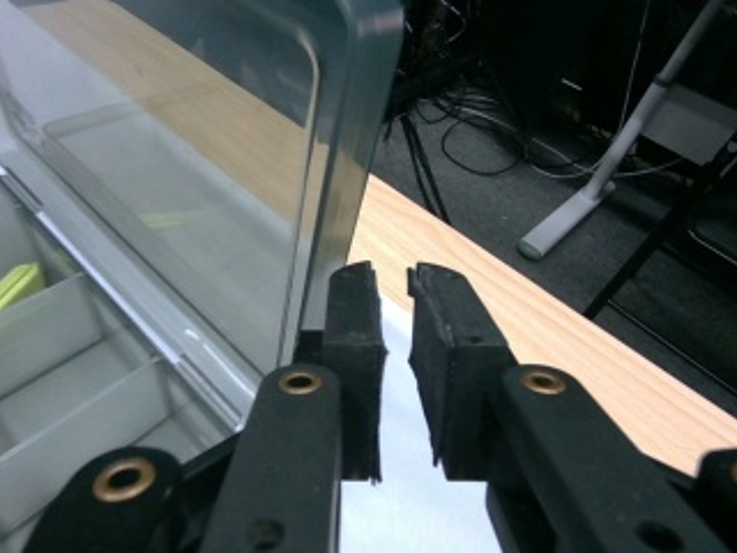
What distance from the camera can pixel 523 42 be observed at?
1.560 m

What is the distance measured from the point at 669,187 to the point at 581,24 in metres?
0.677

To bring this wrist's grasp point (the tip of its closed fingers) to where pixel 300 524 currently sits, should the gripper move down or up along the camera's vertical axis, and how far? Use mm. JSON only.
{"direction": "down", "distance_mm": 17}

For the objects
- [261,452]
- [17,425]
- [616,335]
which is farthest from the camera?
[616,335]

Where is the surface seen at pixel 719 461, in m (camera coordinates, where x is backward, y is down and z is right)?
(-0.060, 0.022, 0.041)

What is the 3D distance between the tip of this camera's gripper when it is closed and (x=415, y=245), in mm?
214

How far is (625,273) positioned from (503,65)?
1015 mm

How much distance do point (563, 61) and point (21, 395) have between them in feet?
5.010

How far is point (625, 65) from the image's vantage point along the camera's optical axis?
1.502 m

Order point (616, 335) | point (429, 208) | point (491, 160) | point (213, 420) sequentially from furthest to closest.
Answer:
point (491, 160) → point (429, 208) → point (616, 335) → point (213, 420)

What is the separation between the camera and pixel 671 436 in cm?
26.2

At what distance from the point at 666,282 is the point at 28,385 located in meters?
1.518

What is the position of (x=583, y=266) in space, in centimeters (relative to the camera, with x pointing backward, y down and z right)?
(-134.4, -2.8, 57.0)

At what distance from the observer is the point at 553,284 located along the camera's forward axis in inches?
50.21

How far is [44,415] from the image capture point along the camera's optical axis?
7.24 inches

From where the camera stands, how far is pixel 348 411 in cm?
7.7

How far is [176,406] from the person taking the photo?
18.6 cm

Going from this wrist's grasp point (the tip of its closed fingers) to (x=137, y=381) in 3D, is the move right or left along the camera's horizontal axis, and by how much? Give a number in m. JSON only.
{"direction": "left", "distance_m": 0.081}

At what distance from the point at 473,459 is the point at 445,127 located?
1699 mm

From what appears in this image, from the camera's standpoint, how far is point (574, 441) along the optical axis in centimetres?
6.0

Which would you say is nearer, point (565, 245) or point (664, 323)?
point (664, 323)

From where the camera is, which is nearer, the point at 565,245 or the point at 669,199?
the point at 565,245

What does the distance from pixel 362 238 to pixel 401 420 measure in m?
0.138

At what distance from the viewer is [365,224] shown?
12.90 inches

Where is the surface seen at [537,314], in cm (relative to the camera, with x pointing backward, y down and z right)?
(-30.2, 2.3, 10.1)

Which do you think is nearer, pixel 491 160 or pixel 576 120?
pixel 491 160

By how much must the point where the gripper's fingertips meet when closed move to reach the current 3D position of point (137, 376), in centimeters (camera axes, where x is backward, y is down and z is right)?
(-4.7, 2.6, -8.0)
